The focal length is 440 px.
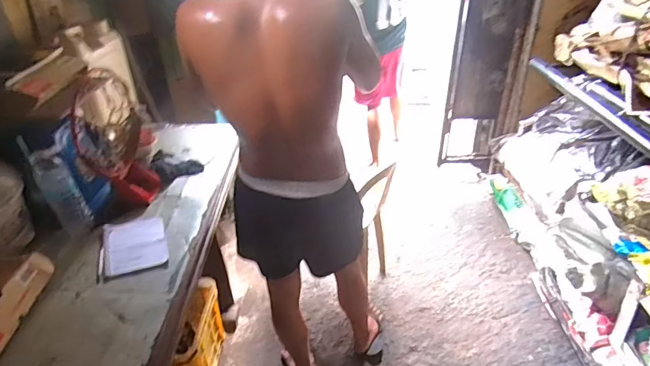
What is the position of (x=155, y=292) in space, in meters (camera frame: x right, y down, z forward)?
(-0.399, 0.259, 1.036)

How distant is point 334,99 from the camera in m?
1.04

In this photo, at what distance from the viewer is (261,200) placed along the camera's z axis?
4.528 ft

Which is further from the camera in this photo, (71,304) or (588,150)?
(588,150)

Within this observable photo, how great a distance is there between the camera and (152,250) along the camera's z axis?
1.16 m

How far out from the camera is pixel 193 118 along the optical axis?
7.136 feet

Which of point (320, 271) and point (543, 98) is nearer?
point (320, 271)

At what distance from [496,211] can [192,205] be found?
1.71 metres

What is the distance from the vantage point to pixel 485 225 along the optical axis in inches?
91.23

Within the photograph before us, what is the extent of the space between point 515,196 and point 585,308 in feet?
2.68

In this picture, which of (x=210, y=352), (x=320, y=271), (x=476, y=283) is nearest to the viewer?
(x=320, y=271)

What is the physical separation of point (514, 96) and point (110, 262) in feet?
6.95

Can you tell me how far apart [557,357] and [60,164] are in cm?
178.3

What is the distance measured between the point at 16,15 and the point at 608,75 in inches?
78.98

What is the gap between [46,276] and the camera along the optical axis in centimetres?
104.9

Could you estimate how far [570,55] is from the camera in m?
1.78

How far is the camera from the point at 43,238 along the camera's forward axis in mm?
1179

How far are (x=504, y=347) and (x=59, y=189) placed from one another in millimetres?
1635

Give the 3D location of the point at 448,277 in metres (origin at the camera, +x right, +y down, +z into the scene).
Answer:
(0.582, 0.443, 2.066)

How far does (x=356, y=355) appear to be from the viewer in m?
1.76

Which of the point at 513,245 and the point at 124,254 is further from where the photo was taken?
the point at 513,245

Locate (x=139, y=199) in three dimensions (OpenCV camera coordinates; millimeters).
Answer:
(-553, 51, 1312)

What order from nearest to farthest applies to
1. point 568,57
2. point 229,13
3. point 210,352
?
point 229,13
point 210,352
point 568,57
